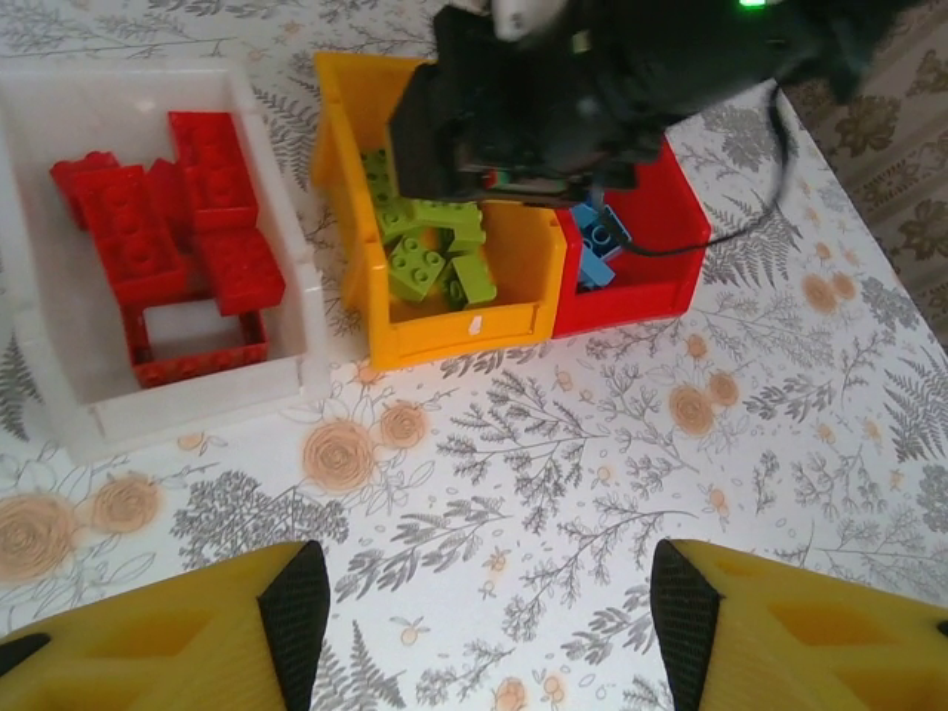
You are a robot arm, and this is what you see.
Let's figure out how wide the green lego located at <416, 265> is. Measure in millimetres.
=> Approx. 32mm.
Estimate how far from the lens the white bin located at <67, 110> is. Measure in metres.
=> Approx. 0.28m.
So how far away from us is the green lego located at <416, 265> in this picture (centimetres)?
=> Approx. 36cm.
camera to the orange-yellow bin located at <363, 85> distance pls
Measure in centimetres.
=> Approx. 34cm.
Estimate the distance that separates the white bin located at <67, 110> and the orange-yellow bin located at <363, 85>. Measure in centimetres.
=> Approx. 15cm.
